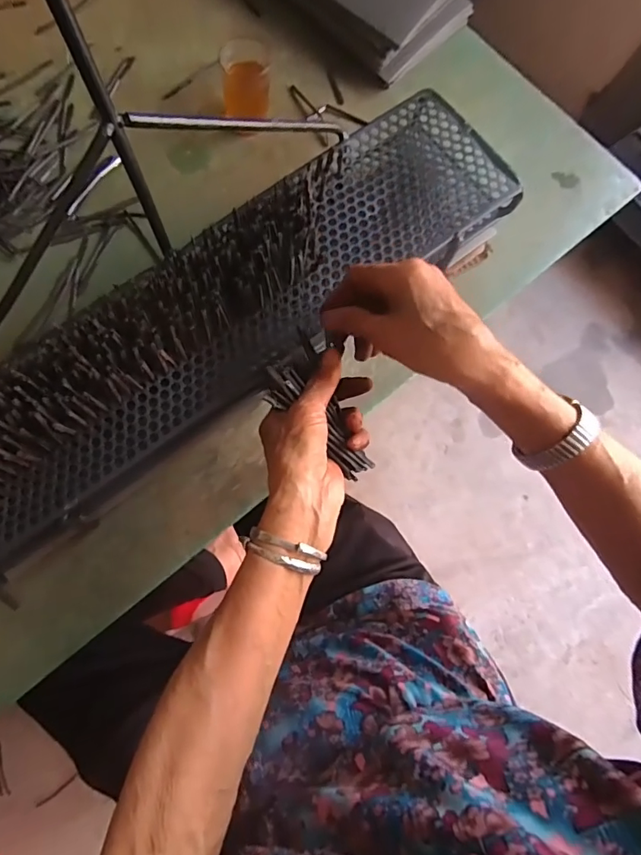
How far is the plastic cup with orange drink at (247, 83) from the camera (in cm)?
52.6
